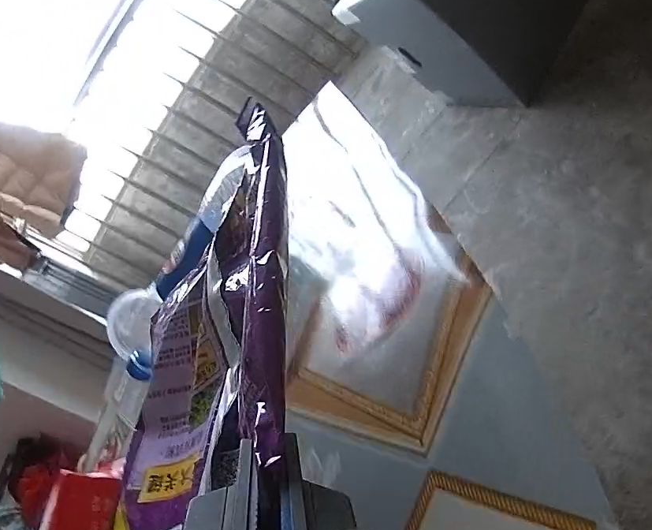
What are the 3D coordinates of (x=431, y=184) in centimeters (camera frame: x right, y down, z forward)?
(26.2, -20.2, 117.4)

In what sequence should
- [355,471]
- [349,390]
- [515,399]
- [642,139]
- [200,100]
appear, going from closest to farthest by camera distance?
[515,399] → [355,471] → [349,390] → [642,139] → [200,100]

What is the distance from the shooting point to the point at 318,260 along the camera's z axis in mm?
316

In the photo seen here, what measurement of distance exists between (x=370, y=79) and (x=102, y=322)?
1398mm

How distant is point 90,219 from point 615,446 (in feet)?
8.613

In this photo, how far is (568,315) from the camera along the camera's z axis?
0.678 m

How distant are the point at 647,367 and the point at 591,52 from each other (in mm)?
715

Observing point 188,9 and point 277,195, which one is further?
point 188,9

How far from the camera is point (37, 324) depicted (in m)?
1.407

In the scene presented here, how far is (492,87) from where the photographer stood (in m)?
1.015

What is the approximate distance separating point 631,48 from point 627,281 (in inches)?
21.17

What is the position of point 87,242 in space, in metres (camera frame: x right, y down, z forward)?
(-1.341, -0.160, 2.535)

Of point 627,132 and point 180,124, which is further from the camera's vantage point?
point 180,124

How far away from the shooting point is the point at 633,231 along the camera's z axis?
64.3 cm

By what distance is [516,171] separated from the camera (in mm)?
941

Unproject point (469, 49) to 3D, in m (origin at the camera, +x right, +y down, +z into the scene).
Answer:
(0.308, -0.456, 0.920)

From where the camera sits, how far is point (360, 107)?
72.19 inches

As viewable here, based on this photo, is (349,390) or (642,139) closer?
(349,390)

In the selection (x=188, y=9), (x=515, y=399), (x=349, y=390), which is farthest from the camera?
(x=188, y=9)

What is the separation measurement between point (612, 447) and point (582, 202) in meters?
0.419

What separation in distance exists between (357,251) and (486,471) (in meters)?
0.163

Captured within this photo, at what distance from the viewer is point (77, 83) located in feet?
7.013

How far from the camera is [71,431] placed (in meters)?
1.321
